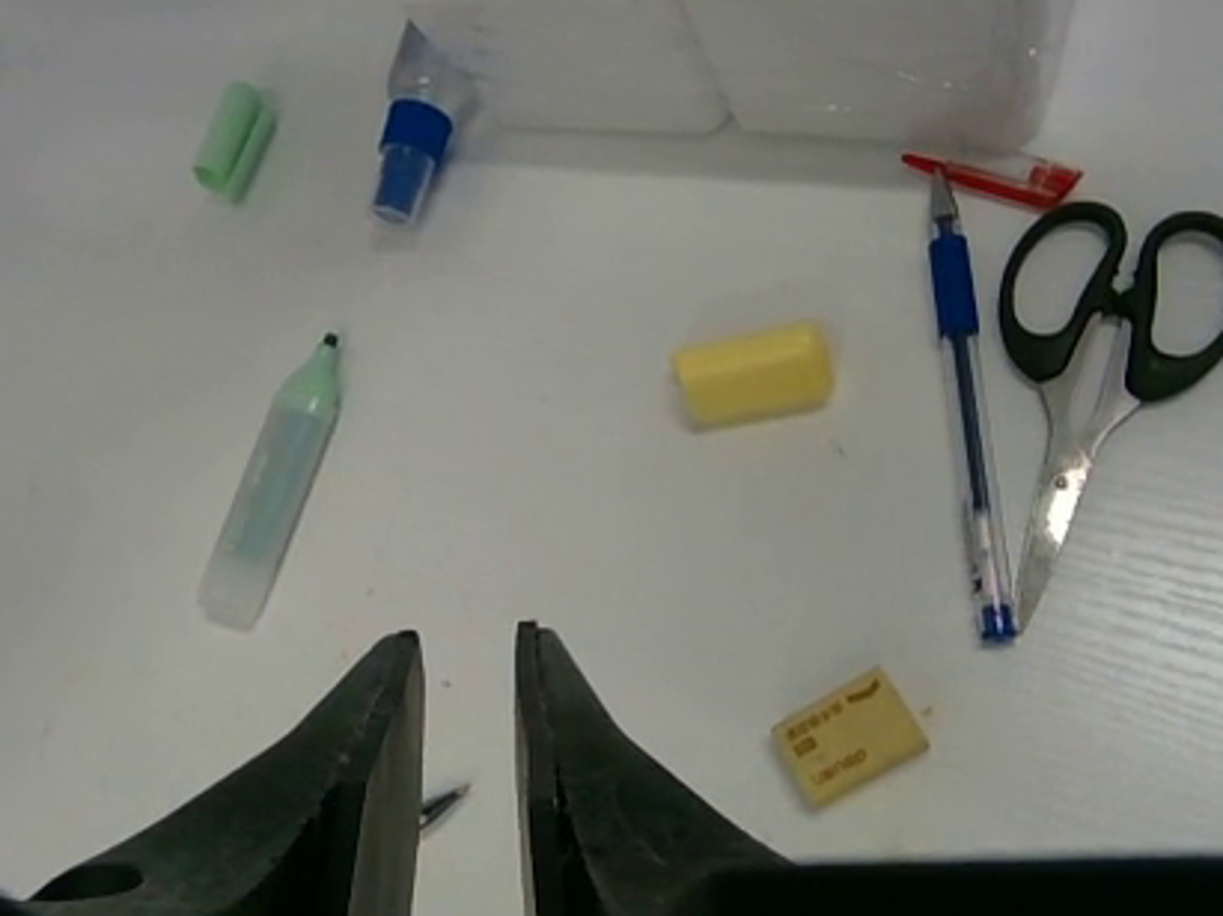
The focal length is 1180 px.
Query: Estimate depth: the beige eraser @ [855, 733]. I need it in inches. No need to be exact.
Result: I'd estimate 11 in.
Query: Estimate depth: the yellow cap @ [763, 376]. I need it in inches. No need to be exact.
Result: I'd estimate 13 in.
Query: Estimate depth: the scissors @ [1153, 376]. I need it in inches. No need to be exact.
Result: I'd estimate 11 in.
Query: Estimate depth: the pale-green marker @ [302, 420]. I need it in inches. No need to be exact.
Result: I'd estimate 16 in.
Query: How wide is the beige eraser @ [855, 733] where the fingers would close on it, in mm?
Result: Probably around 22 mm.
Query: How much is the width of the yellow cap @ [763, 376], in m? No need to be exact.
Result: 0.02 m
